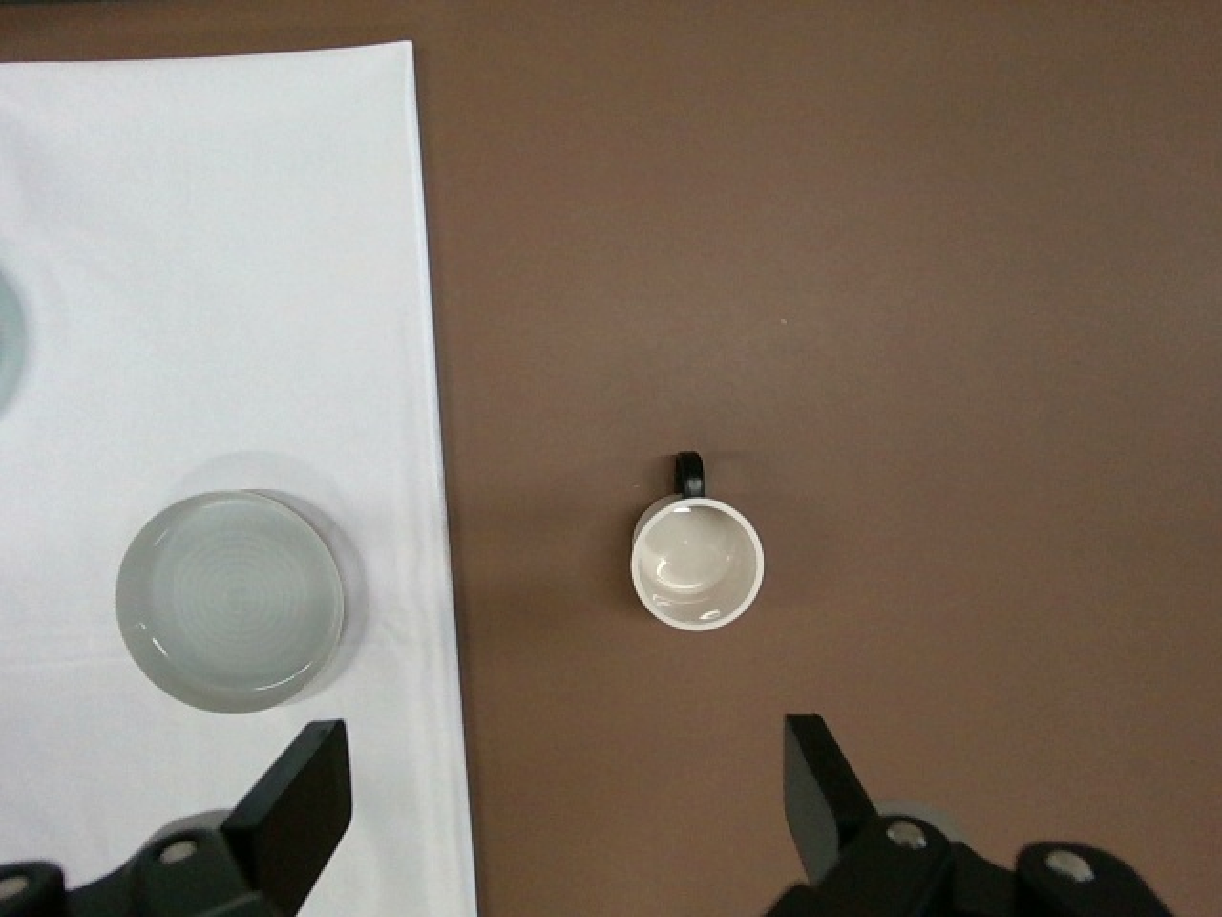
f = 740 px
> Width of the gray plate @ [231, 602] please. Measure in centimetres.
18.5 centimetres.
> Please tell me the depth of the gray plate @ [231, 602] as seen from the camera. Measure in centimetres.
60.5 centimetres.
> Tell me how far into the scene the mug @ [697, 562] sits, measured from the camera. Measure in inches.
23.8 inches.
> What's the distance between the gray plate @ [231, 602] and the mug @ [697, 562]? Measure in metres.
0.385 metres.
